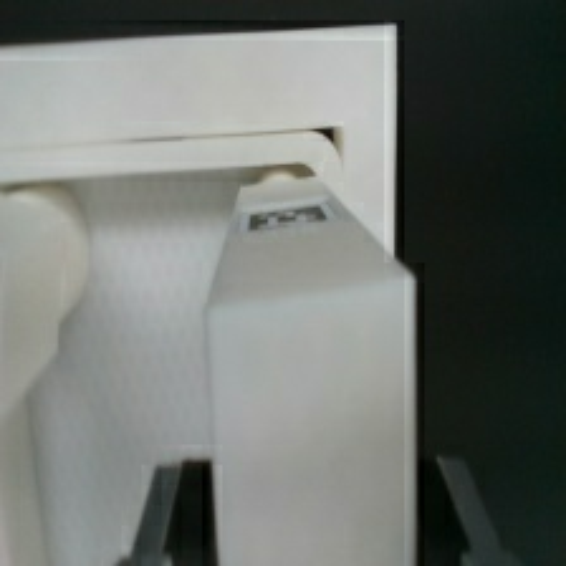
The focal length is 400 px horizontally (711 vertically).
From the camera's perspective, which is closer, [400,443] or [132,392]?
[400,443]

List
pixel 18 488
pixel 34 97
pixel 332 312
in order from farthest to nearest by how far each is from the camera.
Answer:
pixel 18 488, pixel 34 97, pixel 332 312

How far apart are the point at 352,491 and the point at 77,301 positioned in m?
0.145

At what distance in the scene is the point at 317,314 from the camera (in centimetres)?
7.6

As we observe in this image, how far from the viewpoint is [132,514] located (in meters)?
0.199

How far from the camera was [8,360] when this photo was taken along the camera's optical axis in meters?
0.128

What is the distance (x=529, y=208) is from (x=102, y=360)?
205 mm

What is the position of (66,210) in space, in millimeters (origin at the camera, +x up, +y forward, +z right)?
(16, 168, -92)

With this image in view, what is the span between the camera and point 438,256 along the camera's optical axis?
0.190 meters

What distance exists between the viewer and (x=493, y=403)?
0.661 feet

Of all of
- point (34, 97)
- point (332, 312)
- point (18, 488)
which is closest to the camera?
point (332, 312)

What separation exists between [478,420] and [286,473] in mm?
158

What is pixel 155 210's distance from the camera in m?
0.181

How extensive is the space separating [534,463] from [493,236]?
0.074 metres

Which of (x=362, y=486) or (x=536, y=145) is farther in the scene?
(x=536, y=145)

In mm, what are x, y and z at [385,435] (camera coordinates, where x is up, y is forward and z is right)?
(-18, 80, 20)

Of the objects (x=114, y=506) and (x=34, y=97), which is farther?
(x=114, y=506)

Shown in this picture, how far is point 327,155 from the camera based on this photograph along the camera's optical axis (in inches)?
6.08

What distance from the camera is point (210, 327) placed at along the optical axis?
2.98 inches

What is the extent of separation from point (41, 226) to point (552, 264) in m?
0.223

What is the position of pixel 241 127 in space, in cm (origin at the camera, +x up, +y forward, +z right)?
(3.3, 15.3, -1.8)

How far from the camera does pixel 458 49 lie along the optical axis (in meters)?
0.179
